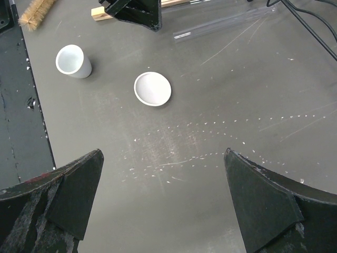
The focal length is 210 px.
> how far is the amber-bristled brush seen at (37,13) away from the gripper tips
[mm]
Around 375 mm, I'd say.
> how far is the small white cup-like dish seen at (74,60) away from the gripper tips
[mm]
Around 243 mm, I'd say.
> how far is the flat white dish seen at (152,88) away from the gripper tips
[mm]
Around 168 mm, I'd say.
